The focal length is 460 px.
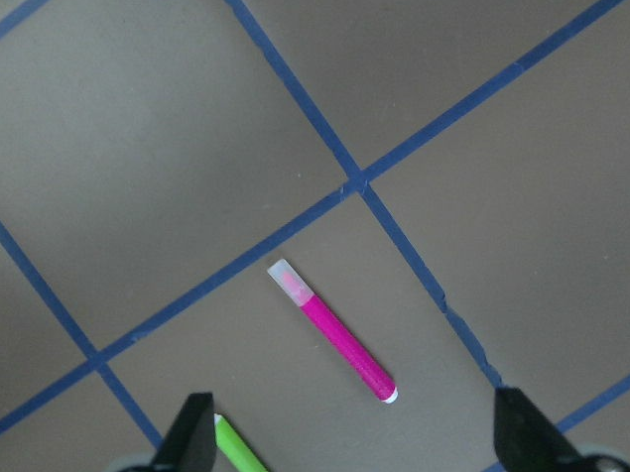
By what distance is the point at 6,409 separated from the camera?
358 mm

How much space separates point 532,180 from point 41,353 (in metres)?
0.387

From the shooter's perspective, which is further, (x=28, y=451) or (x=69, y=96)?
(x=28, y=451)

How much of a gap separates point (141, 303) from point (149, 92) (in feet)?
0.508

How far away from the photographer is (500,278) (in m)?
0.334

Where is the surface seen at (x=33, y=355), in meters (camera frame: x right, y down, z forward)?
(-0.216, 0.092, 0.353)

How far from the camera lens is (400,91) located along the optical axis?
0.325 m

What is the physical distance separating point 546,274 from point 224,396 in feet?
0.835

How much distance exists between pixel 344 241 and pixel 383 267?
3.4cm

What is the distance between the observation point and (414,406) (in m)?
0.346

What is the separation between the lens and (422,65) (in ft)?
1.057

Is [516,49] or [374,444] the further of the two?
[374,444]

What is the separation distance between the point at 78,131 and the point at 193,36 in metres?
0.109

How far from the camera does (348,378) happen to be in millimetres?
346

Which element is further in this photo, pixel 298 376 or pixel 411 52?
pixel 298 376

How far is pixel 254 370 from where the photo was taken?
348 millimetres

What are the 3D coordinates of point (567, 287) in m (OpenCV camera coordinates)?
(0.183, 0.037, 0.333)

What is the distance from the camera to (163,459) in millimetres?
110

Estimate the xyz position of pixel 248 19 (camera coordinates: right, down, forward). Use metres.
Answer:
(-0.047, -0.152, 0.324)

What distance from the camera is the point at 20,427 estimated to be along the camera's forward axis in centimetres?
35.9

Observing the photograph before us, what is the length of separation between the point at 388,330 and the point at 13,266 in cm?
28.6
